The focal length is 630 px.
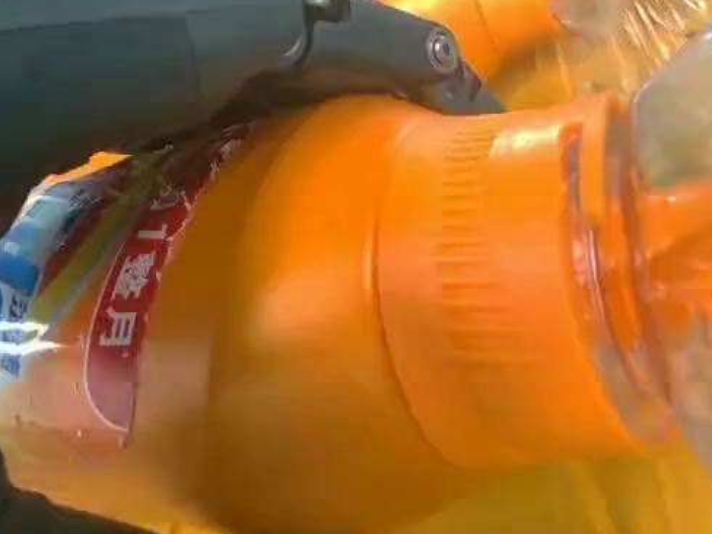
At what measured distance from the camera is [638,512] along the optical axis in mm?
137

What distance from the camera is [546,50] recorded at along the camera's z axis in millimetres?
302

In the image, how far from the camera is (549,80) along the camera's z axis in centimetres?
28.2

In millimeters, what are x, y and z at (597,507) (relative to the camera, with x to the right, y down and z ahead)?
(56, 56, 142)

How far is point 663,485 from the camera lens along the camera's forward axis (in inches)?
5.45

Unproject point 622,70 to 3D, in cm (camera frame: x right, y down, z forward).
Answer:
(11.7, -8.6, 26.0)

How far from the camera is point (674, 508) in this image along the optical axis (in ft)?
0.440

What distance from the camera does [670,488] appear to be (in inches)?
5.41

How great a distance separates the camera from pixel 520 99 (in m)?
0.282

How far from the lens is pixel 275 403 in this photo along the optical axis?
0.102m
